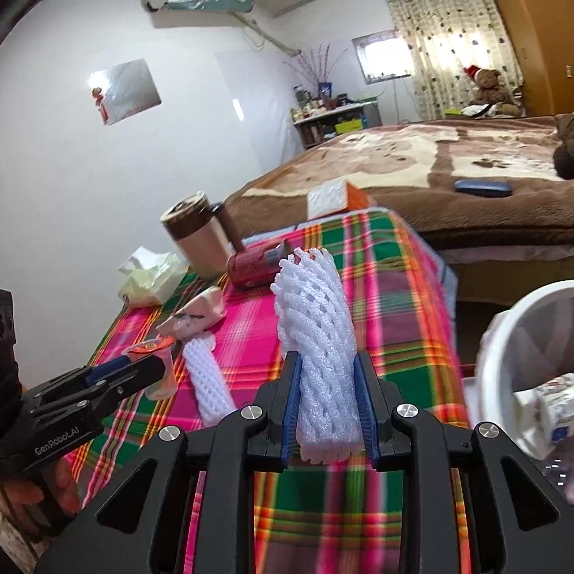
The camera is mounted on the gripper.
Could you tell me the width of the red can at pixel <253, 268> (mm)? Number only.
53

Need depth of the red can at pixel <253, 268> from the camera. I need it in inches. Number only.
13.4

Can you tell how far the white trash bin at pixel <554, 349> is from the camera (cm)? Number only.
22.6

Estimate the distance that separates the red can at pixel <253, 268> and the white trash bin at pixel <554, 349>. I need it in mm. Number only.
386

